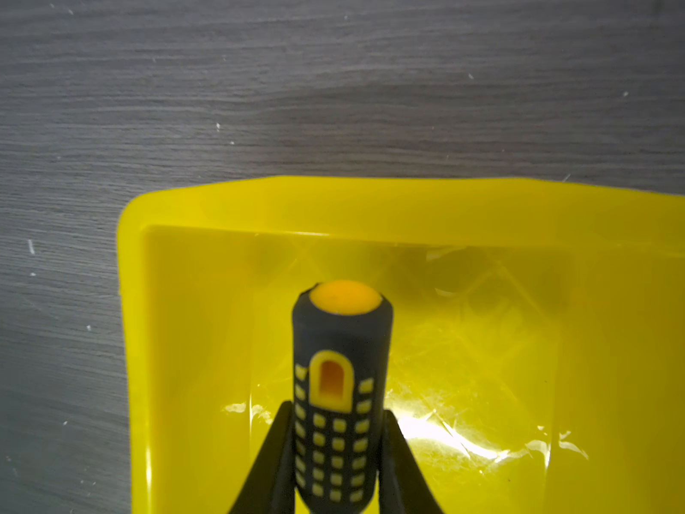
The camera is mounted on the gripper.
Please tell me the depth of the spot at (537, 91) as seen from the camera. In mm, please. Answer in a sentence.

It's 122 mm away.

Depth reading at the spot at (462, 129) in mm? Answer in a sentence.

Its depth is about 132 mm.

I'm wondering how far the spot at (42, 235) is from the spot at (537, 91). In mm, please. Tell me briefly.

Straight line: 302 mm.

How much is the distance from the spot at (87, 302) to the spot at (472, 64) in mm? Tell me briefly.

Approximately 262 mm.

